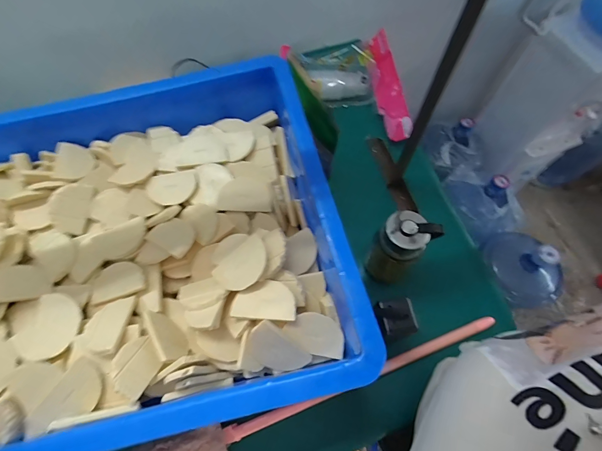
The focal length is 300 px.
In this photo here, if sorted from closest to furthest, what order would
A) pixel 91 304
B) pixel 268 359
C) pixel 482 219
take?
1. pixel 268 359
2. pixel 91 304
3. pixel 482 219

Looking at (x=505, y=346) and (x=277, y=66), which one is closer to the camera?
(x=505, y=346)

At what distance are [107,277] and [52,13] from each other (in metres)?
0.804

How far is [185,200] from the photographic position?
40.2 cm

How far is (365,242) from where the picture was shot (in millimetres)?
629

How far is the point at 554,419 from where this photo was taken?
0.168 m

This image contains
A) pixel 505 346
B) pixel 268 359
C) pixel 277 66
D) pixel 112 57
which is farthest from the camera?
pixel 112 57

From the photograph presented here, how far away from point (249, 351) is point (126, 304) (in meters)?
0.154

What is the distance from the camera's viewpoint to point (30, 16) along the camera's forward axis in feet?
2.419

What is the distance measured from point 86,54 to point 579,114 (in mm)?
1388

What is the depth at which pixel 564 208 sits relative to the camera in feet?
4.531

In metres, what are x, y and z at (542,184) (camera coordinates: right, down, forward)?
(1.040, -0.175, 1.308)

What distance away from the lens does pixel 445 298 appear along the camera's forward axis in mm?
556

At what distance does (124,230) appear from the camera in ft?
1.247

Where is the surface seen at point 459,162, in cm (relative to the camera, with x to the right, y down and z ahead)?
(54.3, -21.7, 103.6)

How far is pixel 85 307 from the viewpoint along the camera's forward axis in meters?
0.353

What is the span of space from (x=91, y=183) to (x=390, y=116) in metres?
0.611

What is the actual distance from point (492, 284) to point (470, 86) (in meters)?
0.824

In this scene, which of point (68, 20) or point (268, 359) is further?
point (68, 20)

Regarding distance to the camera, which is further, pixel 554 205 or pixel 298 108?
pixel 554 205

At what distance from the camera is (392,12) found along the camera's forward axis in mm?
681

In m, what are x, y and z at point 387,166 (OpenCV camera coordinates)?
(0.193, -0.133, 0.678)

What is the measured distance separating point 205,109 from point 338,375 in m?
0.421
